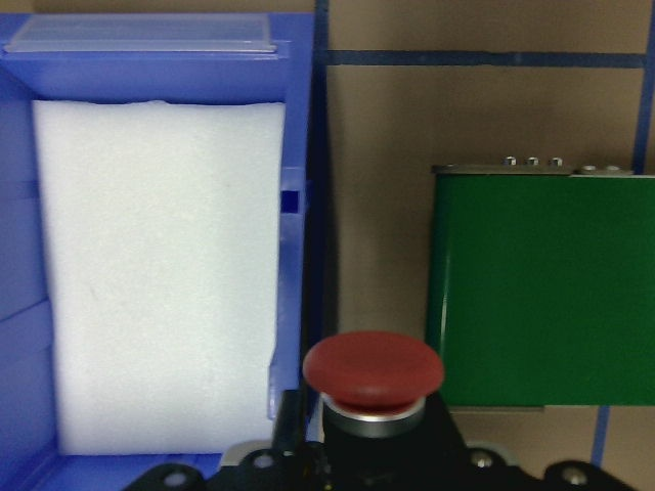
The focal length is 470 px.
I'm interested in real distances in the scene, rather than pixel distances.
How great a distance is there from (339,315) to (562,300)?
6.31 inches

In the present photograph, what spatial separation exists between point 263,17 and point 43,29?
0.429 feet

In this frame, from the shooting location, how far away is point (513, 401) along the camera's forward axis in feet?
1.034

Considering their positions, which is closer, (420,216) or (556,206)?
(556,206)

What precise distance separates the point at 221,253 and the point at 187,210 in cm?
3.8

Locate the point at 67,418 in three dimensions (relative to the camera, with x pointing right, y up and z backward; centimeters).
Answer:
(-19.7, -12.8, -35.4)

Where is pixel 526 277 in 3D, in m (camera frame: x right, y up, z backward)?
(0.125, -0.019, -0.302)

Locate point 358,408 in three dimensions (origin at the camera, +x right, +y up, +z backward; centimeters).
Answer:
(0.8, -4.5, -13.3)

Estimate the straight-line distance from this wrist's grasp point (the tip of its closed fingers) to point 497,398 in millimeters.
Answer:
188

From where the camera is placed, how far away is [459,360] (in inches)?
12.22

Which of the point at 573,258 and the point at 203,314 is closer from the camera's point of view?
the point at 573,258

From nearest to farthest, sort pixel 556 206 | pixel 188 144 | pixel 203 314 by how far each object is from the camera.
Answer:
pixel 556 206, pixel 188 144, pixel 203 314

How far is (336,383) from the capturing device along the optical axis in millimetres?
135

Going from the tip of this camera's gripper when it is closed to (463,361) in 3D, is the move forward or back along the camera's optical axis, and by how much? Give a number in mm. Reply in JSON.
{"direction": "forward", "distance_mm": 150}

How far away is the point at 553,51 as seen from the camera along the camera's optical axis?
34.2cm

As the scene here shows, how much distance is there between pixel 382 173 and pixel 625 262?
17.2cm

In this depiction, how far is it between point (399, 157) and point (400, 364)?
23.9cm

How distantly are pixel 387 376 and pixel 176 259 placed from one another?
0.238 meters

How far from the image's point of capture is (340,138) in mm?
352

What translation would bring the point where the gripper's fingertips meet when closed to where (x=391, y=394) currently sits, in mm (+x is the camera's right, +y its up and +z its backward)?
(4, 17, 30)

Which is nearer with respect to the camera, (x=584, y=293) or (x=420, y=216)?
(x=584, y=293)

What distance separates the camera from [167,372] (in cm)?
35.0

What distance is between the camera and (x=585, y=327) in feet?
1.013

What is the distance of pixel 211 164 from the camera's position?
0.324 meters

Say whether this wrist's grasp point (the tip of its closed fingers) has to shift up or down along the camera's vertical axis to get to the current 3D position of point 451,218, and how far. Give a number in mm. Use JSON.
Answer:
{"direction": "up", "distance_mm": 75}

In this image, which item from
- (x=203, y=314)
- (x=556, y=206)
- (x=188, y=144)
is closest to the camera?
(x=556, y=206)

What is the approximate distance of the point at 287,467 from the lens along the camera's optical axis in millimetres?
110
